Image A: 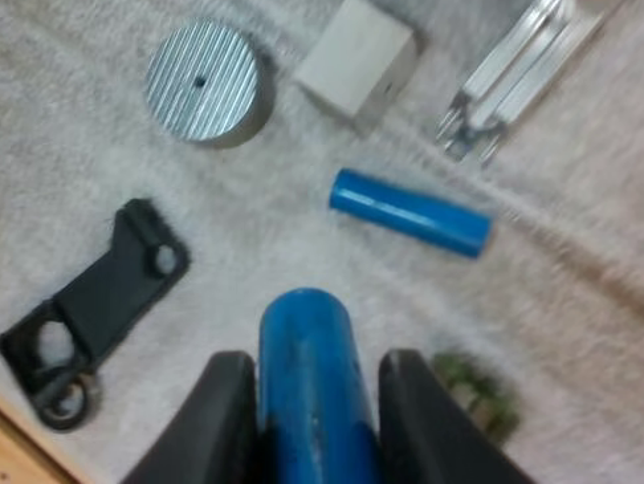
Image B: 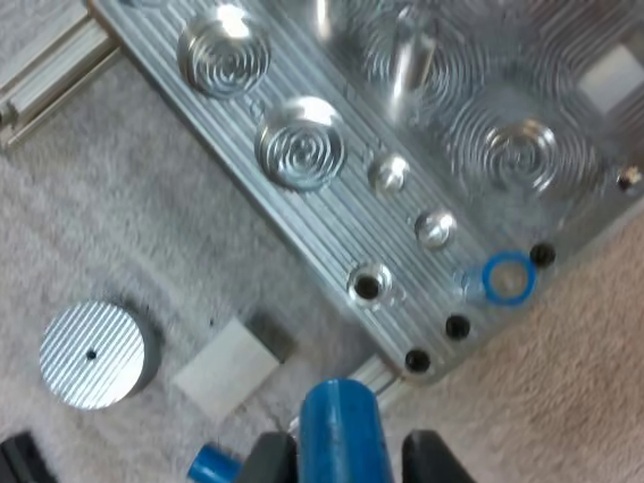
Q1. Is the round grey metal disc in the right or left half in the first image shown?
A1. Left.

